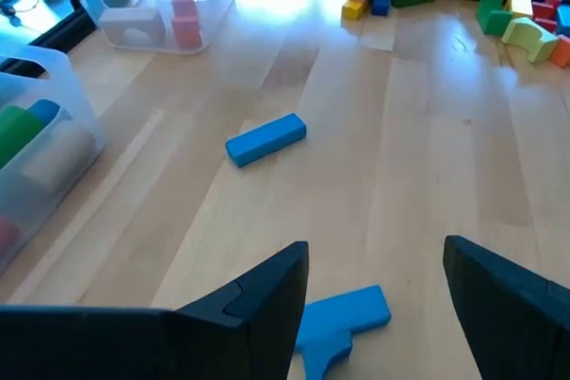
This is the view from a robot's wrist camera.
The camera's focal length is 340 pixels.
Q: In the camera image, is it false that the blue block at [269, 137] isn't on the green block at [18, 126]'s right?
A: yes
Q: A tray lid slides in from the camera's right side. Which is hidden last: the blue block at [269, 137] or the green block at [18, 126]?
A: the green block
